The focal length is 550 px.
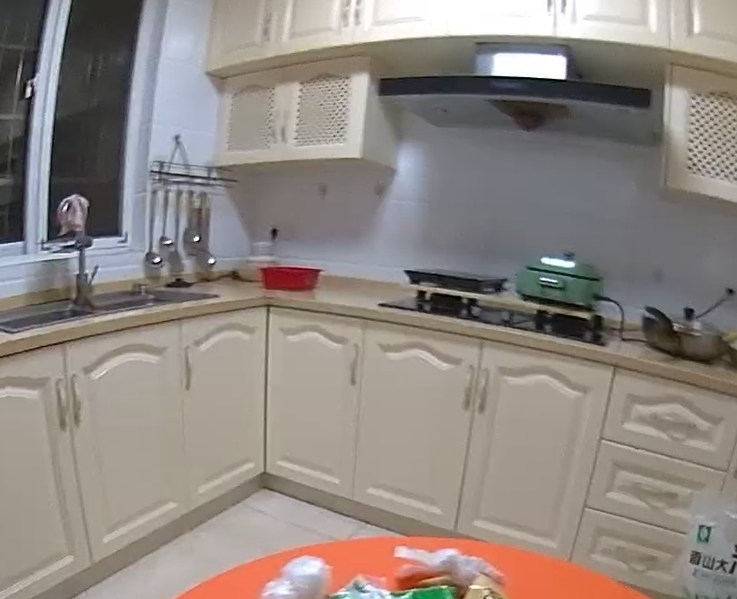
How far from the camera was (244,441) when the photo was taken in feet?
7.135

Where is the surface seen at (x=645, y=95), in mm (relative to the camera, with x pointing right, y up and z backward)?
(856, 709, -1646)

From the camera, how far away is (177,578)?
61.15 inches

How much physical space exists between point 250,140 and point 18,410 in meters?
1.683

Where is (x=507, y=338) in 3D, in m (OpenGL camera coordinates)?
(0.446, -0.117, -1.832)

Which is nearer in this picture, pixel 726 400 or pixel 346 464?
pixel 726 400

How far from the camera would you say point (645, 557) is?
1639 mm

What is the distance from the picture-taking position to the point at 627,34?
5.609 feet

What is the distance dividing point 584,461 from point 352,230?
148.0cm

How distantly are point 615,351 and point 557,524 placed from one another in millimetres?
630

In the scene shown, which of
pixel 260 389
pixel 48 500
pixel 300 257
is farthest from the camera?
pixel 300 257

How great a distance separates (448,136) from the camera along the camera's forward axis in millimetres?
2474

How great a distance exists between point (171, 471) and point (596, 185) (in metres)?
1.923

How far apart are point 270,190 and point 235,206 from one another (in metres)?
0.194

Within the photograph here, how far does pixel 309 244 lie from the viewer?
280.8 centimetres

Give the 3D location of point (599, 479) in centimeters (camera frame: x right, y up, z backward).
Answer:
(75.7, -55.8, -172.0)

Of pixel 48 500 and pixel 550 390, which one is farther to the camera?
pixel 550 390

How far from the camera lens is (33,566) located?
4.237 feet

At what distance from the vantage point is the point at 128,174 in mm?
2327

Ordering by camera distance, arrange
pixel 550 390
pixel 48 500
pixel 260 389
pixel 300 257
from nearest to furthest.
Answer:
pixel 48 500 → pixel 550 390 → pixel 260 389 → pixel 300 257

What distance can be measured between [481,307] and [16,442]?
152.1 cm

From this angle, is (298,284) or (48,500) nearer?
(48,500)

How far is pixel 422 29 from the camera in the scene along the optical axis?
2.069 meters
